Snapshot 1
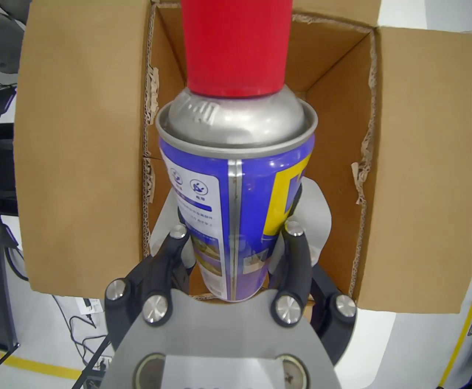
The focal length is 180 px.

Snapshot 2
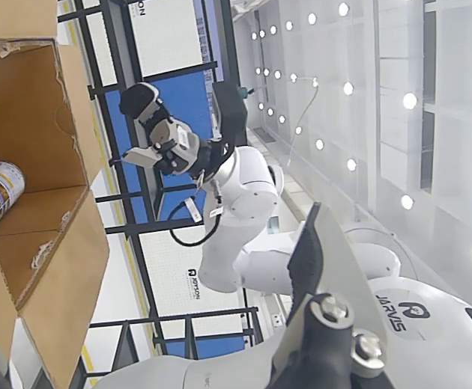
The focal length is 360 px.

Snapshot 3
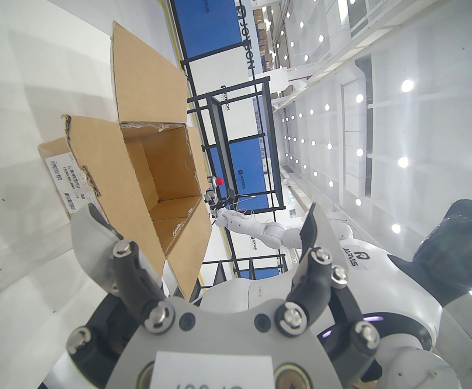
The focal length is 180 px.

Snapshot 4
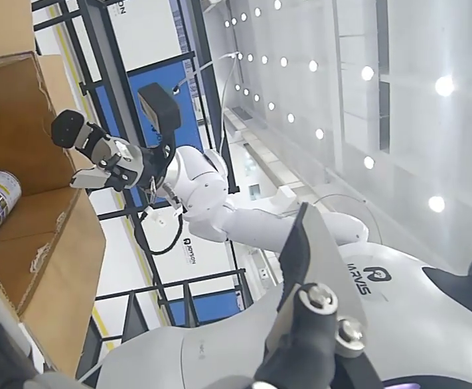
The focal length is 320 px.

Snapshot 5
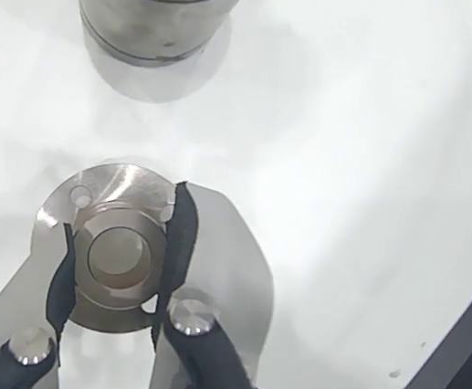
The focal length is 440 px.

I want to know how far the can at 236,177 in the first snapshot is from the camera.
2.3 inches

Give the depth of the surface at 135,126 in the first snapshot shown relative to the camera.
6.1 inches

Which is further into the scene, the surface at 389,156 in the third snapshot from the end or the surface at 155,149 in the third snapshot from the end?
the surface at 389,156 in the third snapshot from the end

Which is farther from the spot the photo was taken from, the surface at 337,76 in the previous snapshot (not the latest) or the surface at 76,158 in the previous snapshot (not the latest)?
the surface at 337,76 in the previous snapshot (not the latest)

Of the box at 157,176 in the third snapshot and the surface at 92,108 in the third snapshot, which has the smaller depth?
the surface at 92,108 in the third snapshot

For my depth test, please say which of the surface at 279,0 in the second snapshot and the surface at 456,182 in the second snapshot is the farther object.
the surface at 279,0 in the second snapshot

